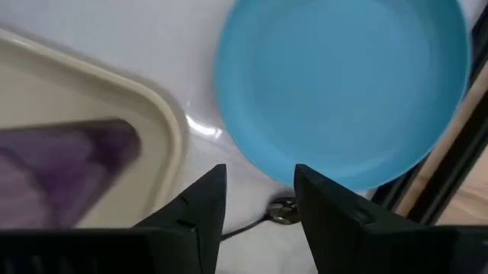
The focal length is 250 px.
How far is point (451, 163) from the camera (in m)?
0.30
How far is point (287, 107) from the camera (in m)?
0.28
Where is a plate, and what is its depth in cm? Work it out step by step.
Position in the image: (344, 84)
Edges: (216, 96), (463, 96)
Apparent span = 463 - 216 = 247 px
Real span ~ 26.8 cm
Depth = focal length * real span / apparent span = 250 * 26.8 / 247 = 27.1 cm
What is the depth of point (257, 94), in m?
0.28
